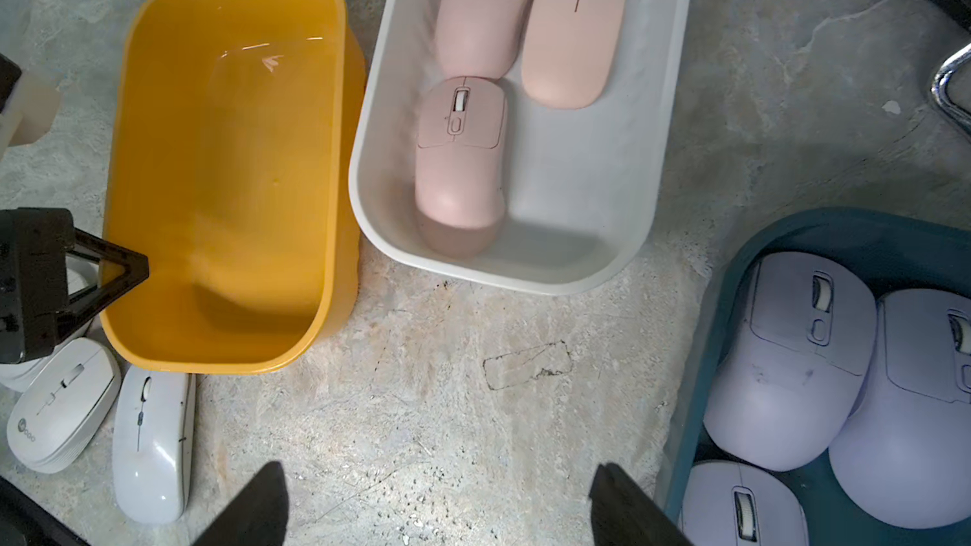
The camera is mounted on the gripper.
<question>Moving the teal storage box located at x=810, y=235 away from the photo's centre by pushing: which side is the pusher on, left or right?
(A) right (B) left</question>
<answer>(B) left</answer>
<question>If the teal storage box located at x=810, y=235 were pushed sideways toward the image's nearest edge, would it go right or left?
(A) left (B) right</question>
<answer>(B) right</answer>
